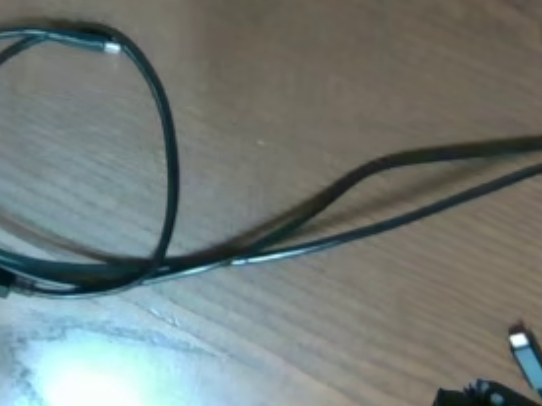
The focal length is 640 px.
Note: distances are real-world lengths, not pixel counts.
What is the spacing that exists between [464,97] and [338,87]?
56 millimetres

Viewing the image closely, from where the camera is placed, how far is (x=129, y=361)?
0.30 m

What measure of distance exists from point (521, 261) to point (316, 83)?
0.12 meters

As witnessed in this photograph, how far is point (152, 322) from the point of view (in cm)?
29.5

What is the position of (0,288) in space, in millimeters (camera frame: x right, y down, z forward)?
(-122, 39, 274)

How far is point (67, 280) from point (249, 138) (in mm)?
105

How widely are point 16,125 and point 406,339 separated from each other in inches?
8.05

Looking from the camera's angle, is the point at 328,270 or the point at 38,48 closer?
the point at 38,48

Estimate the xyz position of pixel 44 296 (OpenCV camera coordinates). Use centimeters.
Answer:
(-10.5, 4.4, 28.4)

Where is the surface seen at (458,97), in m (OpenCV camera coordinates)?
(0.080, -0.047, 0.303)

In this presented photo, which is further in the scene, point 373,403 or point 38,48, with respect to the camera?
point 373,403

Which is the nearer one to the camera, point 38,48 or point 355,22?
point 38,48

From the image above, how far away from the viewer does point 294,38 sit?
28.8 centimetres

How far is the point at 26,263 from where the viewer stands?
0.924ft

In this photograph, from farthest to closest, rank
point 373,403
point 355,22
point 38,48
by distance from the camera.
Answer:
1. point 373,403
2. point 355,22
3. point 38,48

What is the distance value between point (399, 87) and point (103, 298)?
163 mm

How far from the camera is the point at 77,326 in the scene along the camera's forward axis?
29.0 centimetres

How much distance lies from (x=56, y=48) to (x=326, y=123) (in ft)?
0.41

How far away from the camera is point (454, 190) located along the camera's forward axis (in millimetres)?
308

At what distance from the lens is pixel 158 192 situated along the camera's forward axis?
288mm

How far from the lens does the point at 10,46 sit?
10.58 inches

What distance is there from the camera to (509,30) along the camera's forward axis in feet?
0.99

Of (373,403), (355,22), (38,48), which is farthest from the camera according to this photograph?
(373,403)
